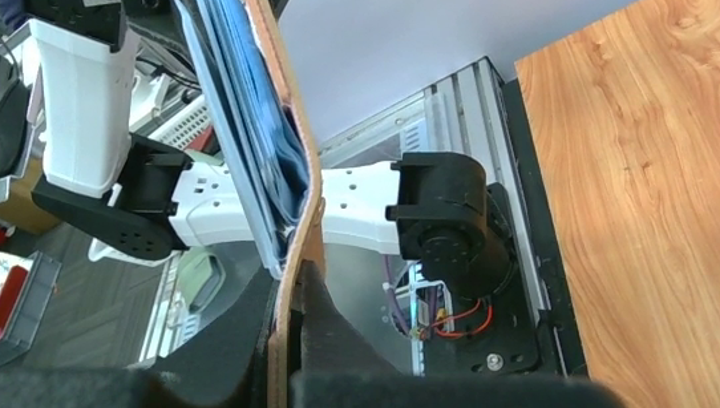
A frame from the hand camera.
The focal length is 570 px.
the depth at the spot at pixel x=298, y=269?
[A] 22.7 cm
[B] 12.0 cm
[B] 12.0 cm
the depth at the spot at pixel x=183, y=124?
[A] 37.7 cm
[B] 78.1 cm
[B] 78.1 cm
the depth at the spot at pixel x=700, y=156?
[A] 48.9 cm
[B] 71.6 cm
[A] 48.9 cm
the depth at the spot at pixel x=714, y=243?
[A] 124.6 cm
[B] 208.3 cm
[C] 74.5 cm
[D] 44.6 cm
[D] 44.6 cm
